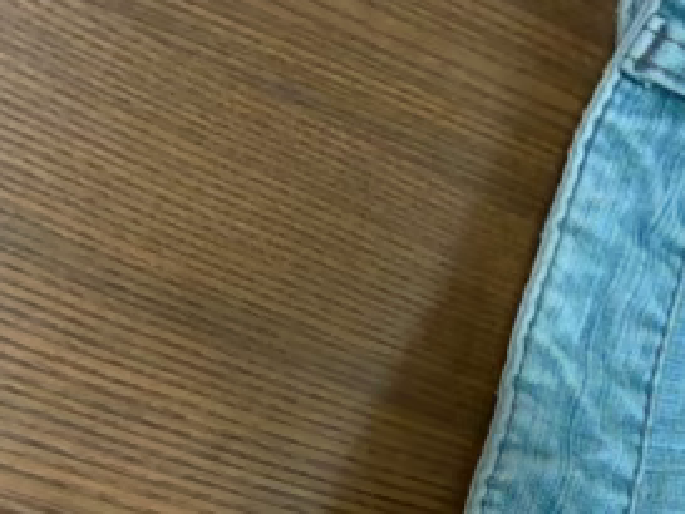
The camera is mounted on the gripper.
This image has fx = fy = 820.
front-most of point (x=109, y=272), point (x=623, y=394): Point (x=109, y=272)
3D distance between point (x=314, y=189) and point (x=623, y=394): 9.1 cm
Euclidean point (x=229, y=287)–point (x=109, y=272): 2.5 cm
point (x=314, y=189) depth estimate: 17.6 cm
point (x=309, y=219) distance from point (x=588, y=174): 6.8 cm
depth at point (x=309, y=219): 17.6 cm
